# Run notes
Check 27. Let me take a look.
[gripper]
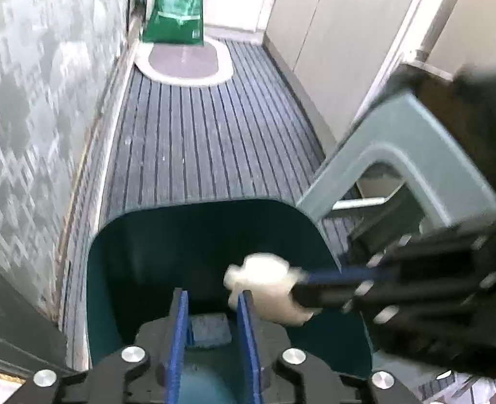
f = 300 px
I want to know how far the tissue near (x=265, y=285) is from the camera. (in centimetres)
16.9 centimetres

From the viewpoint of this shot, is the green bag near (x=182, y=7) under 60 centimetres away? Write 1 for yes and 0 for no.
0

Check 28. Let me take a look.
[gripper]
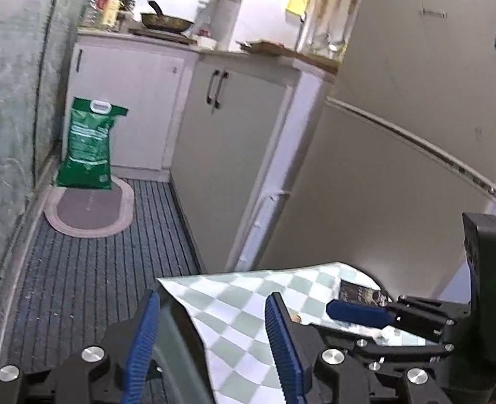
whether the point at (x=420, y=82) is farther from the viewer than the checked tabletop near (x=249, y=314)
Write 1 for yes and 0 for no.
1

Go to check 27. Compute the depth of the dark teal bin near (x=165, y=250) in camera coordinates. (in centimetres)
30.2 centimetres

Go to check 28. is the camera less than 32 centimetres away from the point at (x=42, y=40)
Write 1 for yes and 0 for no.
0

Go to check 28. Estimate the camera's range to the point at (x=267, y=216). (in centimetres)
74.1 centimetres

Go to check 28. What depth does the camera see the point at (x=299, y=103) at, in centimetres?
62.5 centimetres

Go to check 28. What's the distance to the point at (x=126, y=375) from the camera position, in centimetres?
6.7 centimetres

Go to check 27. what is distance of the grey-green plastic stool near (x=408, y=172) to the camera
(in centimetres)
24.9 centimetres

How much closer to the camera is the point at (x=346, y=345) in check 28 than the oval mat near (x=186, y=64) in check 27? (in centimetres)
86.1 centimetres

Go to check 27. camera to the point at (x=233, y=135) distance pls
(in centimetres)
81.4 centimetres

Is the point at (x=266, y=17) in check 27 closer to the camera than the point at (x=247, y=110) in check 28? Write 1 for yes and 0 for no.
0

